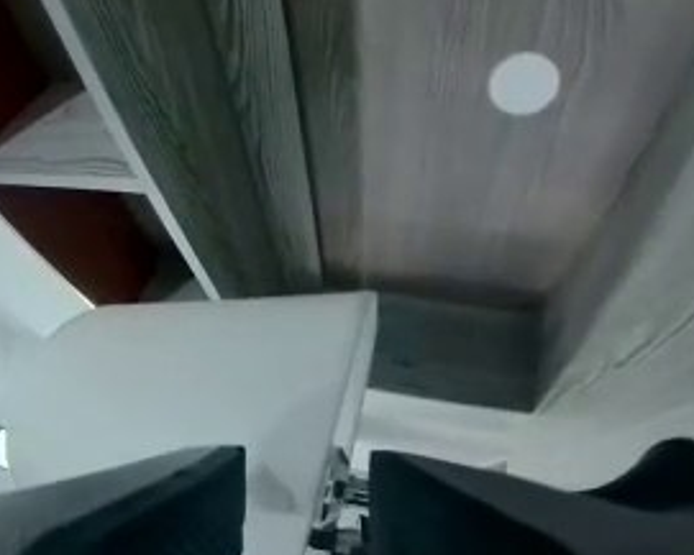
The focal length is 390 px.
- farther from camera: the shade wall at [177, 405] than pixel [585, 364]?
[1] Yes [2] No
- [2]
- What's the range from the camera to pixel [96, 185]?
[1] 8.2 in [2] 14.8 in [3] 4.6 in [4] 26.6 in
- [1]
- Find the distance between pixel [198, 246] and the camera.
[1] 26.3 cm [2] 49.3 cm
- [1]
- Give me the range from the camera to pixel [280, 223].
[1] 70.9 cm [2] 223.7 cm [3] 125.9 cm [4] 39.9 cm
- [4]
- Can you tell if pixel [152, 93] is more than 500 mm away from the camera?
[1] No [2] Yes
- [1]
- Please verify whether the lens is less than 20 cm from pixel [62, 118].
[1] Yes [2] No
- [2]
